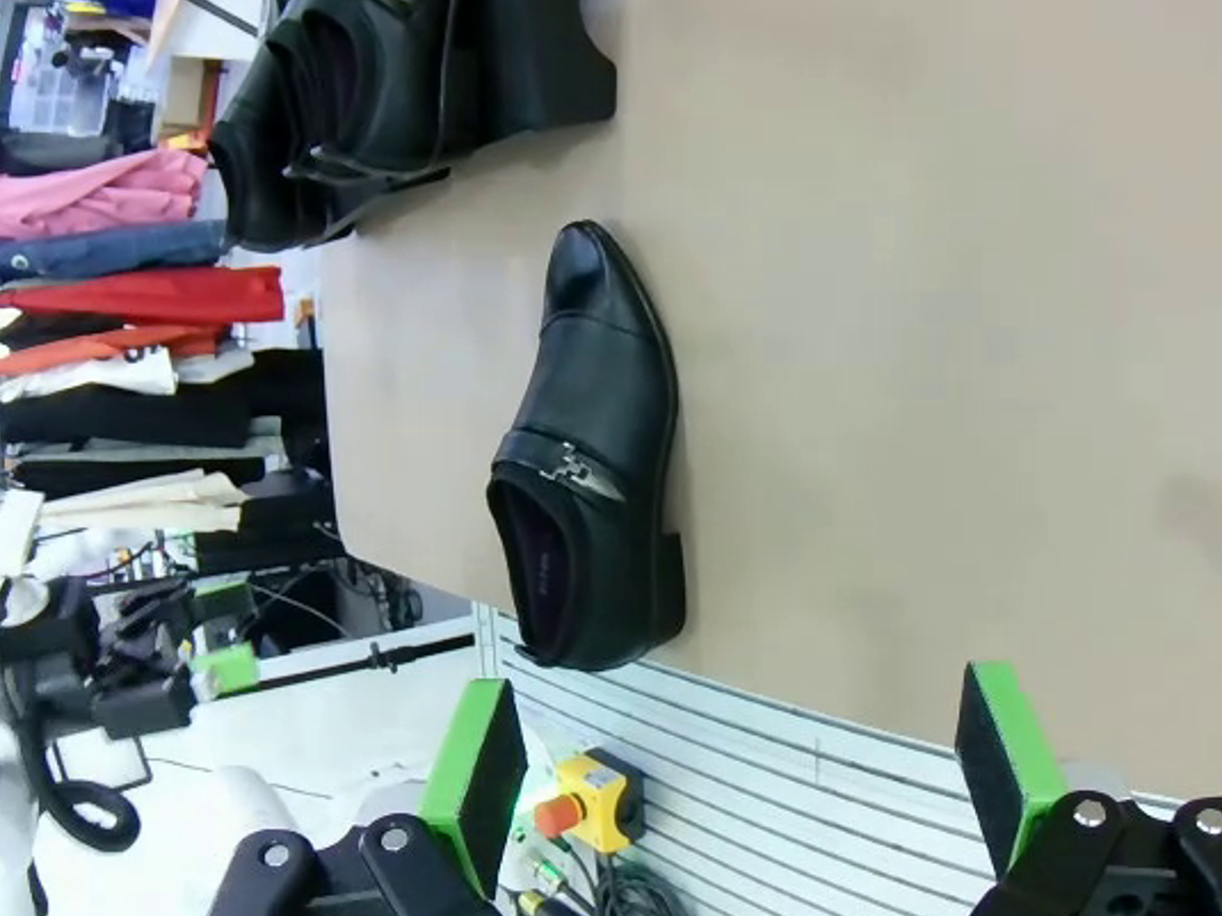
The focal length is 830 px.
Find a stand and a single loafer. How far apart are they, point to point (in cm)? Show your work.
Stand: at (547, 5), depth ≈ 46.4 cm
Single loafer: at (585, 462), depth ≈ 46.1 cm
Offset in the image plane ≈ 28.8 cm
Depth offset = 46.4 − 46.1 = 0.3 cm
Straight-line distance = √(offset in the image plane² + depth offset²) = √(28.8² + 0.3²) = 28.8 cm
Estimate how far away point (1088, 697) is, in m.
0.338
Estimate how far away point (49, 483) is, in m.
1.464
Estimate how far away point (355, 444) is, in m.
0.851
